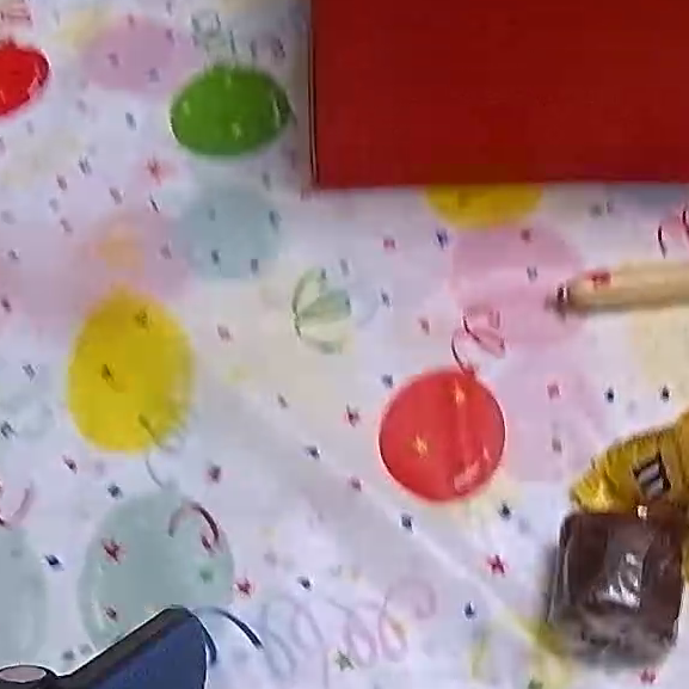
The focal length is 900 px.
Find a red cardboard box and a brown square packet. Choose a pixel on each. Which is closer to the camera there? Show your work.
Red cardboard box: at (666, 87), depth ≈ 27.0 cm
Brown square packet: at (615, 583), depth ≈ 21.8 cm
Compare the depths: 21.8 < 27.0
Answer: brown square packet
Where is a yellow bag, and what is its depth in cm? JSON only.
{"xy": [678, 481], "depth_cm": 22.8}
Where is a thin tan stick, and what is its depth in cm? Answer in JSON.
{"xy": [675, 285], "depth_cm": 28.8}
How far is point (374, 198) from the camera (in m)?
0.30
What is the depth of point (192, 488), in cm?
24.1
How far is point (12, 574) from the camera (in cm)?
22.1
